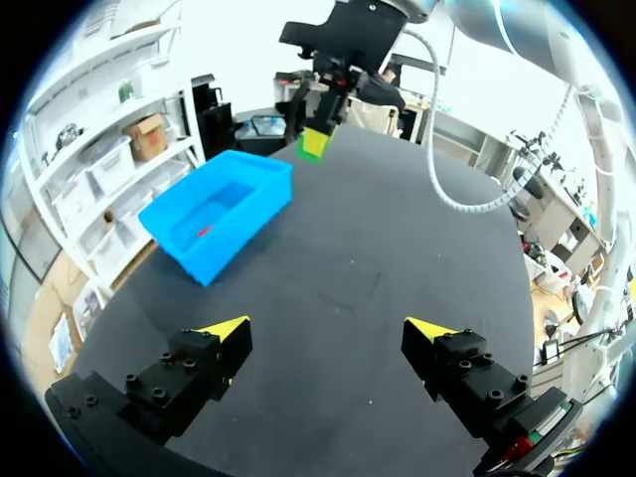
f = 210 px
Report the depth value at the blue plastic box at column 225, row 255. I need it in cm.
26.5
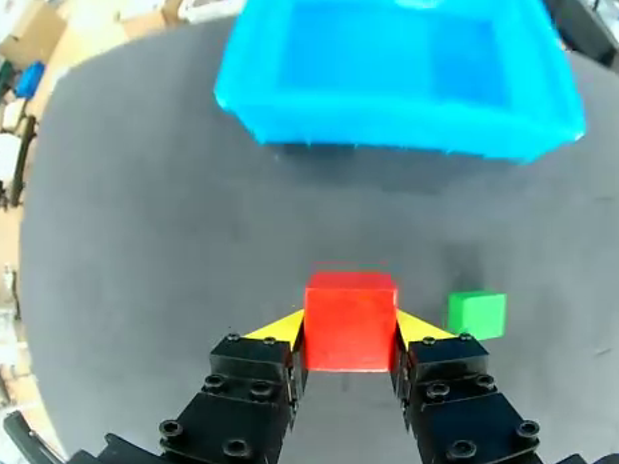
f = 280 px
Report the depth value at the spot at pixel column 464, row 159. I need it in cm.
18.4
